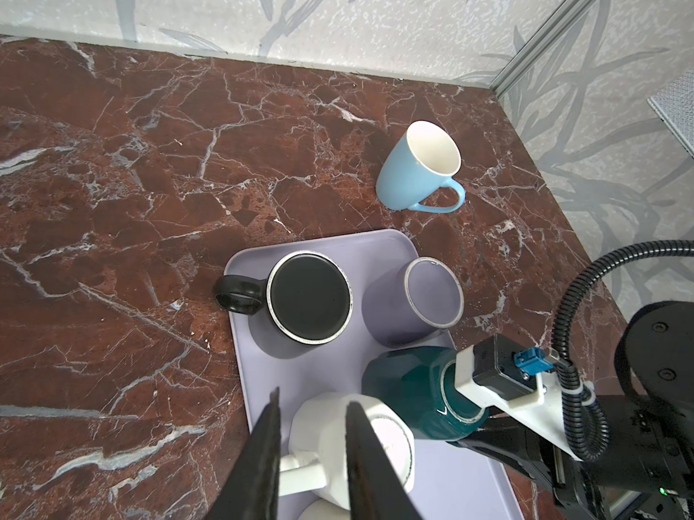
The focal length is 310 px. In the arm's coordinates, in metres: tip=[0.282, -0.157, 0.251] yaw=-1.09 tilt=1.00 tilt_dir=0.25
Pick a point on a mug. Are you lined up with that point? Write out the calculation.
Mug: at (313, 469)
Going straight down, the gripper lands at: (230, 420)
Error right in the picture ~ 0.056 m
Error up in the picture ~ -0.031 m
Picture right, in the arm's axes = (cos(yaw), sin(yaw)) = (cos(-1.09), sin(-1.09)) = (0.462, -0.887)
Picture up, in the arm's axes = (-sin(yaw), cos(yaw)) = (0.887, 0.462)
Move = error right * picture right + error up * picture up = 0.056 * (0.462, -0.887) + (-0.031) * (0.887, 0.462) = (-0.002, -0.064) m
Goal = tip + move = (0.282, -0.157) + (-0.002, -0.064) = (0.280, -0.221) m
Length of the move = sqrt((-0.002)**2 + (-0.064)**2) = 0.064 m
Lined up (within 0.02 m)? 0.064 >= 0.02, so no
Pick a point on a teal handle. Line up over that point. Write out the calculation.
Teal handle: at (449, 184)
Going straight down, the gripper lands at: (230, 420)
Error right in the picture ~ 0.240 m
Error up in the picture ~ 0.253 m
Picture right, in the arm's axes = (cos(yaw), sin(yaw)) = (cos(-1.09), sin(-1.09)) = (0.462, -0.887)
Picture up, in the arm's axes = (-sin(yaw), cos(yaw)) = (0.887, 0.462)
Move = error right * picture right + error up * picture up = 0.240 * (0.462, -0.887) + 0.253 * (0.887, 0.462) = (0.335, -0.096) m
Goal = tip + move = (0.282, -0.157) + (0.335, -0.096) = (0.617, -0.253) m
Length of the move = sqrt(0.335**2 + (-0.096)**2) = 0.348 m
Lined up already (within 0.02 m)? 0.348 >= 0.02, so no
